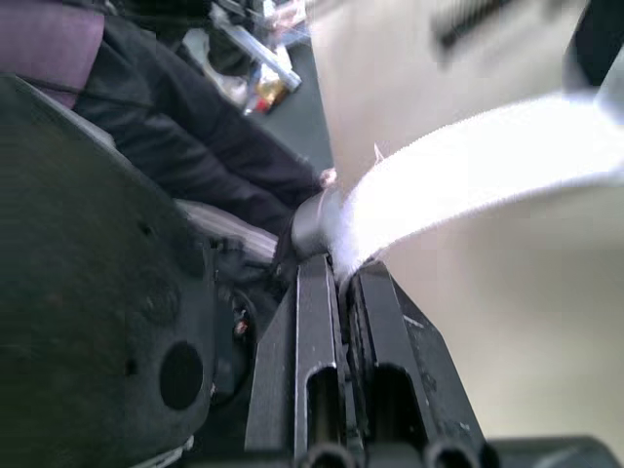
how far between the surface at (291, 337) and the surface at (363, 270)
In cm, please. 2.1 cm
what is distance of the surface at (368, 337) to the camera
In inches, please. 2.6 in
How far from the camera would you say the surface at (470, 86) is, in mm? 200 mm
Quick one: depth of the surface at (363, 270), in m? 0.078 m
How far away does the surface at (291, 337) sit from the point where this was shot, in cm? 6.7 cm
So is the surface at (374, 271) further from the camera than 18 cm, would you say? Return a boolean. false
